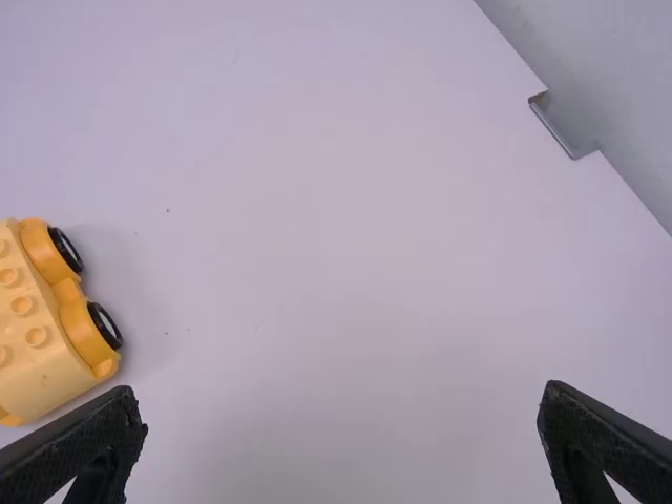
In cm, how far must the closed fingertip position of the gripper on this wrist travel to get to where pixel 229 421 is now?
14.1

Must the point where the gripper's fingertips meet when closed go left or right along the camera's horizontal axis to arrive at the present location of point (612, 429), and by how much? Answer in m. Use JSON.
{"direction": "right", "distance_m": 0.046}

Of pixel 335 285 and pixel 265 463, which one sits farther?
pixel 335 285

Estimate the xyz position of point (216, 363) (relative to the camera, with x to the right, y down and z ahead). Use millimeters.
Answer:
(-65, 58, 223)

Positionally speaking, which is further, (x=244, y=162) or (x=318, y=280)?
(x=244, y=162)

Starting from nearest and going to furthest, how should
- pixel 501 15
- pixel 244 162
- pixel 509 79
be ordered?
pixel 244 162 → pixel 509 79 → pixel 501 15

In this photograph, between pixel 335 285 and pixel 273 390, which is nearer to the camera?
pixel 273 390

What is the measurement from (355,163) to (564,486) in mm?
234

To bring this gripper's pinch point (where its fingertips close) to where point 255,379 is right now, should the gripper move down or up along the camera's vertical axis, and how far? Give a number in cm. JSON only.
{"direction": "down", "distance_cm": 3.2}

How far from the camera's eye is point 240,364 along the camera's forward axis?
22.5 cm

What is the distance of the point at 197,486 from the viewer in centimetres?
20.0

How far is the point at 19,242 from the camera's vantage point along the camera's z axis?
19.2 cm

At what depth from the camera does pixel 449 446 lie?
0.746 feet

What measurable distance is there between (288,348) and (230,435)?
0.053m

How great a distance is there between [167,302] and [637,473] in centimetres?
21.9

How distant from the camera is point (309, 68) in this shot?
312mm

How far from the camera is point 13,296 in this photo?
0.587 ft

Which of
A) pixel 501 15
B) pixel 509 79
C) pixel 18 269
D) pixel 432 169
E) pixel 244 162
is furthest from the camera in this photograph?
pixel 501 15

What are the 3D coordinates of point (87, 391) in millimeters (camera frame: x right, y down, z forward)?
(-127, 68, 207)

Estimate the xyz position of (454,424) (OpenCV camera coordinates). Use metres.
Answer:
(0.066, 0.095, 0.232)

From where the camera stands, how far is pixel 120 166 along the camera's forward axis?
0.837 ft

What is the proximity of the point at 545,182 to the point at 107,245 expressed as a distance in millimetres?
304

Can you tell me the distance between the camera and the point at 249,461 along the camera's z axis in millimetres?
208

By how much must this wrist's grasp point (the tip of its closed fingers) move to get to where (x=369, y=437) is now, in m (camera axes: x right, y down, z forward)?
(0.016, 0.063, 0.127)

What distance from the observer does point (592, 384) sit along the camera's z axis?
0.841 feet

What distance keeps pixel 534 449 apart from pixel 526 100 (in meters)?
0.268

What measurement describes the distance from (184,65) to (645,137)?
35.7 centimetres
